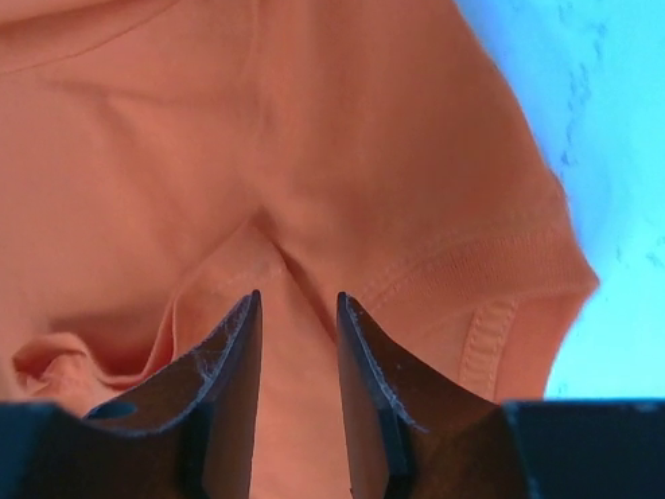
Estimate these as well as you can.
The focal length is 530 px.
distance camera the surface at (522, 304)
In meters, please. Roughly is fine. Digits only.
0.17
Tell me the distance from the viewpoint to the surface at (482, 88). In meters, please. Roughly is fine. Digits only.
0.14
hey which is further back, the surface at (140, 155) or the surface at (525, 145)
surface at (140, 155)
